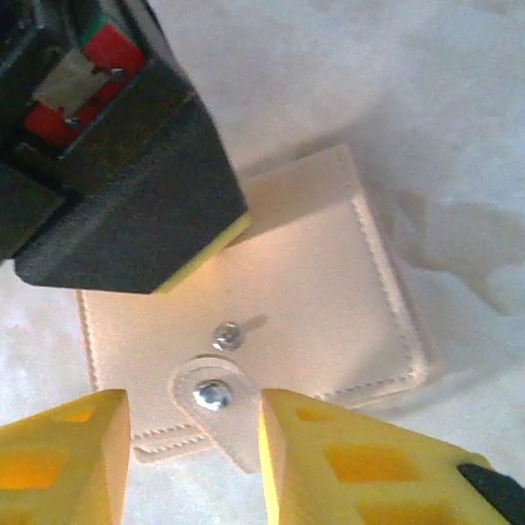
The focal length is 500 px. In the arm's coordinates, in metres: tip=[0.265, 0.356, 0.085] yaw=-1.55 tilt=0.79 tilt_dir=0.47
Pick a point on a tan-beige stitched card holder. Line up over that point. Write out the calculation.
Tan-beige stitched card holder: at (299, 284)
Where the gripper would land: (287, 388)
Error right in the image ≈ 0.008 m
Error up in the image ≈ 0.033 m
Image right, in the arm's axes = (cos(yaw), sin(yaw)) = (cos(-1.55), sin(-1.55)) = (0.021, -1.000)
Image up, in the arm's axes = (-sin(yaw), cos(yaw)) = (1.000, 0.021)
Move = error right · image right + error up · image up = 0.008 · (0.021, -1.000) + 0.033 · (1.000, 0.021) = (0.033, -0.007) m
Target = tip + move = (0.265, 0.356) + (0.033, -0.007) = (0.298, 0.349) m
Length of the move = √(0.033² + (-0.007)²) = 0.034 m
Lined up already (within 0.02 m)? 0.034 ≥ 0.02, so no
